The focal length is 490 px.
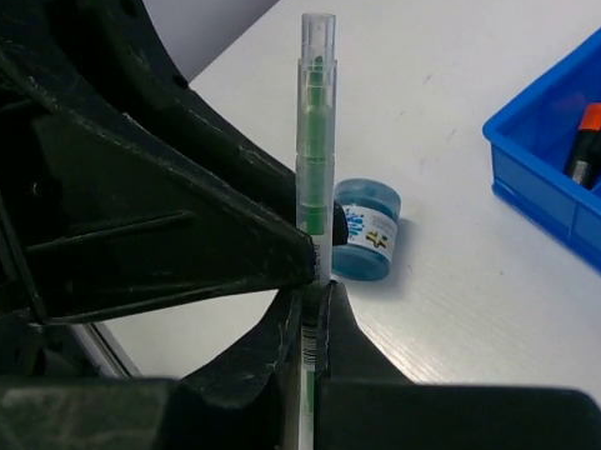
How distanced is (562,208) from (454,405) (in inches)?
14.90

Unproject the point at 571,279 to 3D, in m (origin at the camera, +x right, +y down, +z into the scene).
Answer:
(0.216, 0.043, 0.374)

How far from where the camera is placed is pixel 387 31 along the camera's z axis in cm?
60.4

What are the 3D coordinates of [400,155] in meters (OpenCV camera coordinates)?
(0.102, -0.071, 0.497)

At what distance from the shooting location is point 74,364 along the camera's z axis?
47.0 cm

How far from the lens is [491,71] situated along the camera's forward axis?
1.680 feet

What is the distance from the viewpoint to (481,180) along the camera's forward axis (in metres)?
0.449

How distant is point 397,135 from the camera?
51.2cm

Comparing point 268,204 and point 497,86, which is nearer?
point 268,204

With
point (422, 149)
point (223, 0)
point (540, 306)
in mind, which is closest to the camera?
point (540, 306)

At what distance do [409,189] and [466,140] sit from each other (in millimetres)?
77

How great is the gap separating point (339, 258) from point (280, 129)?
0.227 metres

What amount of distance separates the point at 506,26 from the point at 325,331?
1.801 feet

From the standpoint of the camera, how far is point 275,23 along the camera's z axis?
27.46 inches

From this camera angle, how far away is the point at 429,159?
482mm

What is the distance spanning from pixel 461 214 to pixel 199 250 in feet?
1.142

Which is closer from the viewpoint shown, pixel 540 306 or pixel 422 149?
pixel 540 306

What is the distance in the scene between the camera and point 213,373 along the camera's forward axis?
0.082 m

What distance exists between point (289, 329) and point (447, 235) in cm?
35.5

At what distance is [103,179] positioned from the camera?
0.141m

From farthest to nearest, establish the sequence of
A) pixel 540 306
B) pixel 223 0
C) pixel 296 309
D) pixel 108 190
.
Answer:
pixel 223 0
pixel 540 306
pixel 108 190
pixel 296 309

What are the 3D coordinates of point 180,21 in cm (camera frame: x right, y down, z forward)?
(-16.7, -28.5, 70.1)

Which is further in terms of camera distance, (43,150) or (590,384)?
(590,384)
